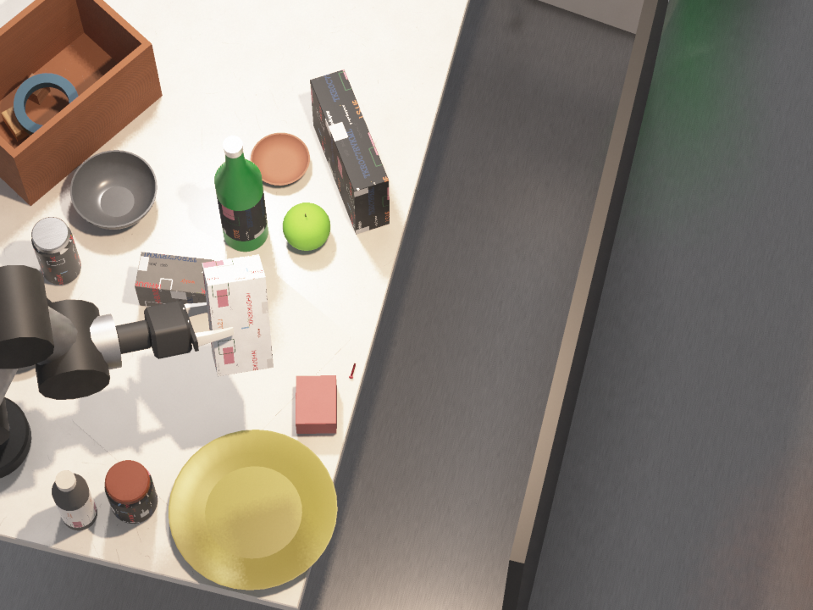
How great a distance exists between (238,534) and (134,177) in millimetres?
654

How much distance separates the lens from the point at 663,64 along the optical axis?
4.769 m

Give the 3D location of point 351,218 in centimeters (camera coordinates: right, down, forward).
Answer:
(-9.1, -14.4, 353.1)

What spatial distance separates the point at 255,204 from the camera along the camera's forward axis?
11.154 feet

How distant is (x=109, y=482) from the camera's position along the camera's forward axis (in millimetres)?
3258

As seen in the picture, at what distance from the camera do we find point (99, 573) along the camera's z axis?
427.8 centimetres

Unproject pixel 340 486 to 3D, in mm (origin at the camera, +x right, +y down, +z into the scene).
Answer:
(-134, 371, 4355)

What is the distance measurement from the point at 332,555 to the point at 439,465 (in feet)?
0.950

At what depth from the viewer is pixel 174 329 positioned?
10.193ft

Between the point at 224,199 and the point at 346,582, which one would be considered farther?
the point at 346,582

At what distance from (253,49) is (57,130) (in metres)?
0.416

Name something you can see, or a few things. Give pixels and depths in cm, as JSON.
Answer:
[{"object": "jar", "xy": [130, 491], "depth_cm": 325.2}, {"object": "bottle", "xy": [240, 199], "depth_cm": 336.3}]

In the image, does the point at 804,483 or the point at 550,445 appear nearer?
the point at 550,445

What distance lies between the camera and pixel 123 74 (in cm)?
350.0

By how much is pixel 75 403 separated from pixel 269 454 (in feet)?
1.075

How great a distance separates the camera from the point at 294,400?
3.425 metres

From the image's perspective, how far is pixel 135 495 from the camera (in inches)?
127.96

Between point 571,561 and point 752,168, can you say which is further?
point 752,168
